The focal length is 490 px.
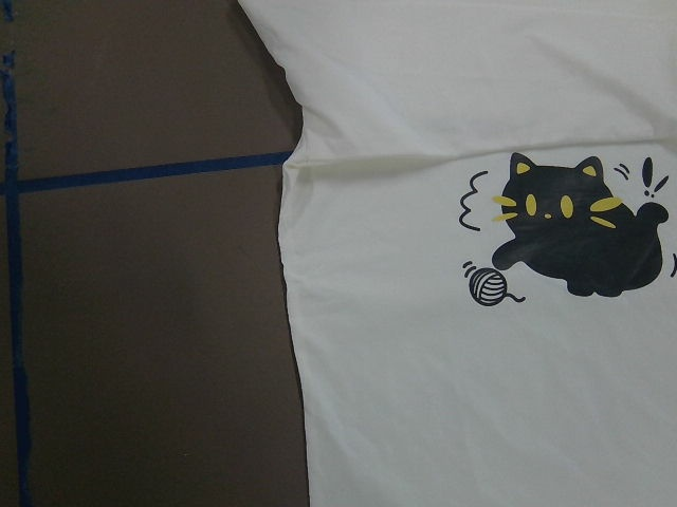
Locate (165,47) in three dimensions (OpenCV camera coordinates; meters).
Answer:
(-0.145, -0.176, 0.411)

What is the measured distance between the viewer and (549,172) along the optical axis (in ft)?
1.380

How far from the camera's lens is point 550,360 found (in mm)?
392

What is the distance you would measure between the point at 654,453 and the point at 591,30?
37.0cm

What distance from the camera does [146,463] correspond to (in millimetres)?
355

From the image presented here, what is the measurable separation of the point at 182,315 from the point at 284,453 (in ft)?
0.422

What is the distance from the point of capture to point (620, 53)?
0.448 metres

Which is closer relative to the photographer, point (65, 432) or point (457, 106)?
point (65, 432)

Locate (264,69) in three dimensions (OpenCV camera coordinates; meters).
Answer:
(-0.063, -0.159, 0.417)

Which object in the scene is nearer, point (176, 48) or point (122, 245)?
point (122, 245)

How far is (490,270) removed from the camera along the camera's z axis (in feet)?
1.315

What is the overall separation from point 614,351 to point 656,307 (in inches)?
2.14

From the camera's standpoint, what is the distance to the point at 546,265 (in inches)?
16.01

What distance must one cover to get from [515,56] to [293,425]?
367 millimetres

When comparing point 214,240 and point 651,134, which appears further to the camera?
point 651,134

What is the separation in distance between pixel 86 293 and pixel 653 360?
45.2cm

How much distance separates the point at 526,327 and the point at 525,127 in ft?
0.564

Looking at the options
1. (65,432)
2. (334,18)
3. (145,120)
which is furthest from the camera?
(334,18)

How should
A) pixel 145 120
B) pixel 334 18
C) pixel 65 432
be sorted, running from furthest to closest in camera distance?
pixel 334 18
pixel 145 120
pixel 65 432

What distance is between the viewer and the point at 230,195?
39.4 cm

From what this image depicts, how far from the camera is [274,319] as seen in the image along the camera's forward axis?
1.248 feet

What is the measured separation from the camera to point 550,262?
16.05 inches

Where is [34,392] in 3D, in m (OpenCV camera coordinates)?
(-0.221, 0.099, 0.356)
